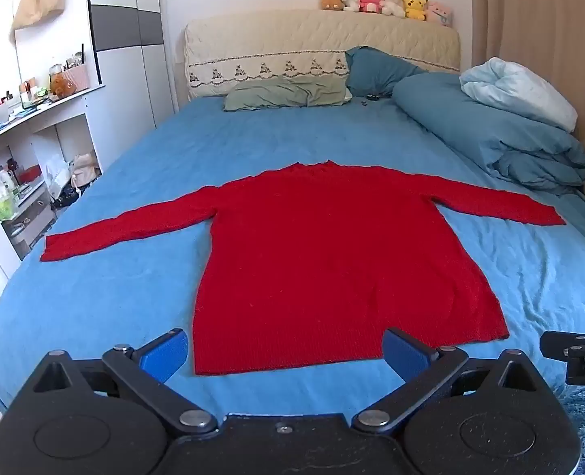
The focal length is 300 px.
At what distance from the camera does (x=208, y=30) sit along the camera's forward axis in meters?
1.535

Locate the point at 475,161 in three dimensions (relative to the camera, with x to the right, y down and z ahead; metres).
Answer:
(0.549, -0.239, 0.767)

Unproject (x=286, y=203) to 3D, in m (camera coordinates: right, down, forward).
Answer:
(-0.012, -0.067, 0.603)

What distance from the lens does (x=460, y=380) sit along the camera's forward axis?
0.077 metres

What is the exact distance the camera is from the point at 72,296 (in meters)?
0.403

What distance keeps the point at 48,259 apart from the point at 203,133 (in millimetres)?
780

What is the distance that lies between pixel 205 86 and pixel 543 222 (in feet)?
6.105

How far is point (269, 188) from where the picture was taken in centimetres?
66.1

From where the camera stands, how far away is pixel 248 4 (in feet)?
4.973

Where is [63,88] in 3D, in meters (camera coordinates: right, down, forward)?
(-0.874, -0.607, 0.808)

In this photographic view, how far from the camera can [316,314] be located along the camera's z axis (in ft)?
1.227

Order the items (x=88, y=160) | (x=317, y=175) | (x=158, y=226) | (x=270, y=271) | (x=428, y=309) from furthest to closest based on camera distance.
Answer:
(x=88, y=160) > (x=317, y=175) > (x=158, y=226) > (x=270, y=271) > (x=428, y=309)

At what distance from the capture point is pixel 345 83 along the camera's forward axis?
157.6 centimetres

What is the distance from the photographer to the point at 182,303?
398mm

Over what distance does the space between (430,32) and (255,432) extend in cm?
215.7

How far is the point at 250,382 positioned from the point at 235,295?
0.133 meters

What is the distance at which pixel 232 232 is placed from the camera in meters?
0.532

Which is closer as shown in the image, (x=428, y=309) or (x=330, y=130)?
(x=428, y=309)

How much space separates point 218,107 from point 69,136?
0.786m

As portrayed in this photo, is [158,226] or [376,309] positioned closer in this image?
[376,309]

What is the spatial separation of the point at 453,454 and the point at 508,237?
62.4 cm

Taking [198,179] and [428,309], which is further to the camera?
[198,179]

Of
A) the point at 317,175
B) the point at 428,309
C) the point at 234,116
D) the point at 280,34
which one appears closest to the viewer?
the point at 428,309
